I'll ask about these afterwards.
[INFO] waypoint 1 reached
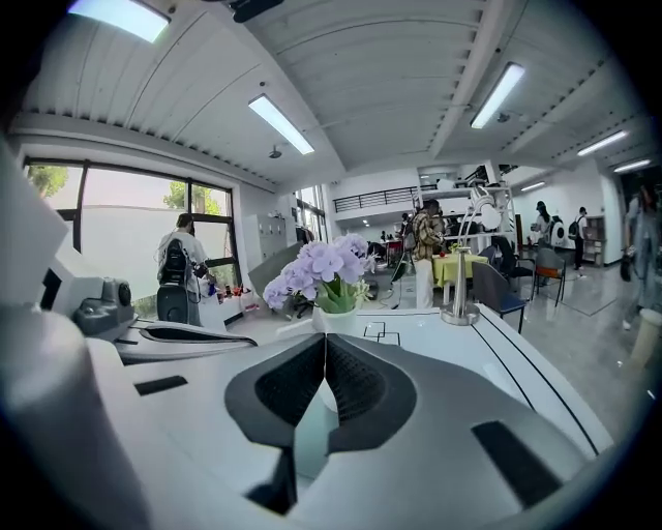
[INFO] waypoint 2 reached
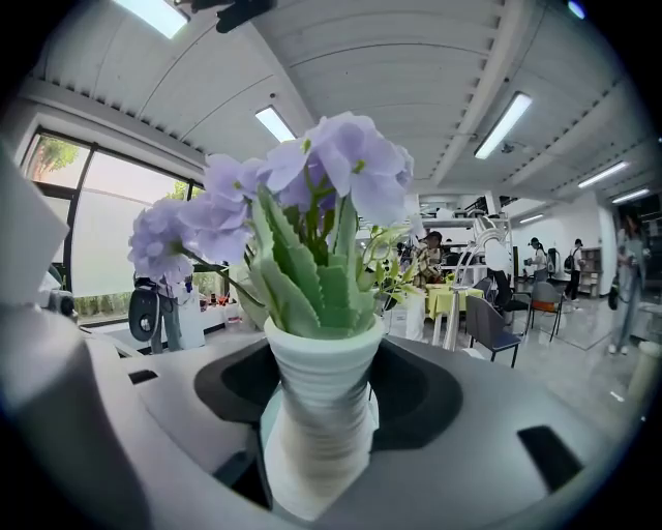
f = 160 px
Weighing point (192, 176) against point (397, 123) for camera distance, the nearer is point (397, 123).
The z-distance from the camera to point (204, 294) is 2.36 m.
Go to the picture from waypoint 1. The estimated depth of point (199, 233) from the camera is 2.24 m.
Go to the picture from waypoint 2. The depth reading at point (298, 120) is 1.51 m.
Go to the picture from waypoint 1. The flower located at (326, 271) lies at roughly 0.20 m from the camera.
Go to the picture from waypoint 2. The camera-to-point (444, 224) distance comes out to 2.42 m.
